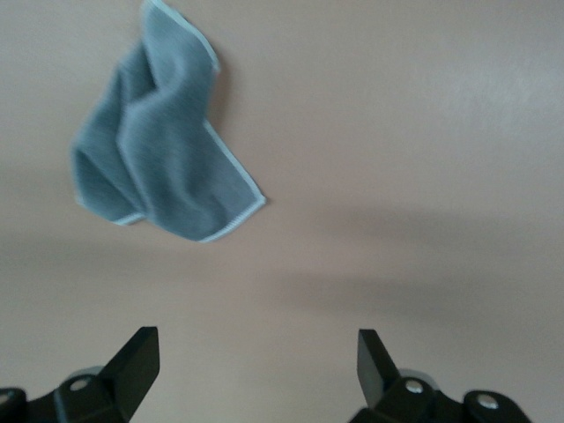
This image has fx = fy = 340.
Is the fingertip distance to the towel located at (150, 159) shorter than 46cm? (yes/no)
yes
